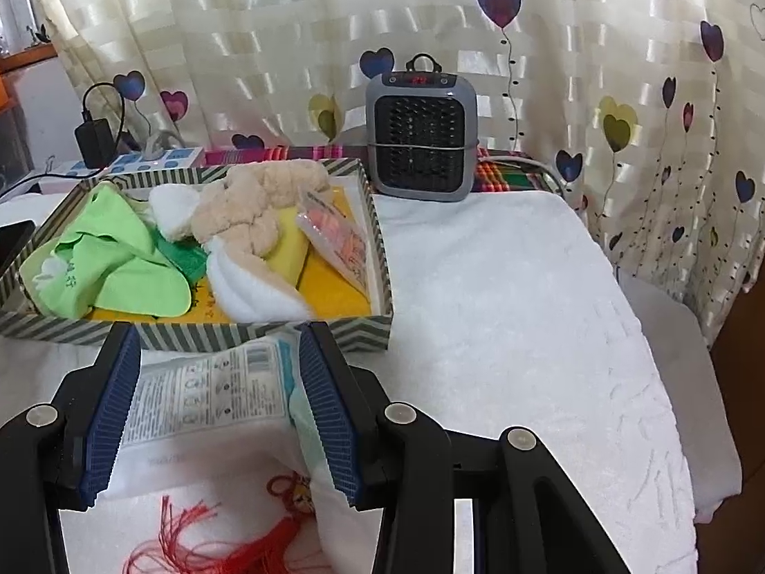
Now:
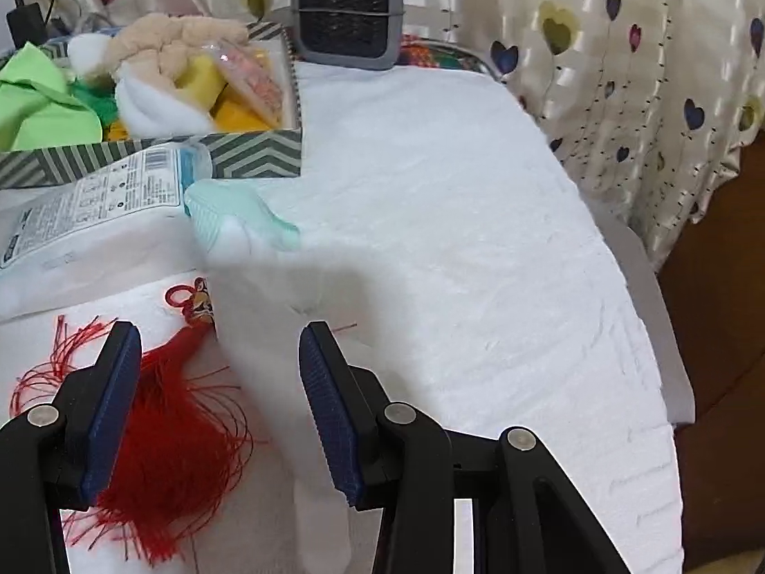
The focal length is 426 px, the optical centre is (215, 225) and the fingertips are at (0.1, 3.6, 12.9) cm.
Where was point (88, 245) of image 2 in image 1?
[196, 449]
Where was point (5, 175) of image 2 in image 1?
[94, 337]
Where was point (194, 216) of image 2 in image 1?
[299, 428]
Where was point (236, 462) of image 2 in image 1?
out of view
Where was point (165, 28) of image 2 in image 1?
[256, 199]
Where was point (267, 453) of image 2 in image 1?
out of view
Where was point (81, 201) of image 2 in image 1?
[185, 398]
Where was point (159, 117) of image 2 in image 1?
[256, 304]
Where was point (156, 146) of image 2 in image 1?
[256, 339]
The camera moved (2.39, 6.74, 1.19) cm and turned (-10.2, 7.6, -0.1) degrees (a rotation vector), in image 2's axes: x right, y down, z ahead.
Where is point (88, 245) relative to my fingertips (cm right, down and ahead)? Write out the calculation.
Same point in image 1: (196, 449)
Lens distortion: too large to triangulate
Depth ~ 19.2 cm
Right of the camera ~ -5.9 cm
Down from the camera ~ 0.9 cm
Offset = (right, down, depth) - fingertips = (-5.9, 0.9, 19.2) - (0.1, 3.6, 12.9) = (-6.0, -2.7, 6.3) cm
Between the fingers? no
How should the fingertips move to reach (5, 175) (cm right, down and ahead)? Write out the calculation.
Same point in image 1: (94, 337)
Lens distortion: too large to triangulate
Depth ~ 28.7 cm
Right of the camera ~ -15.5 cm
Down from the camera ~ -3.7 cm
Offset = (right, down, depth) - fingertips = (-15.5, -3.7, 28.7) - (0.1, 3.6, 12.9) = (-15.6, -7.3, 15.8) cm
Between the fingers? no
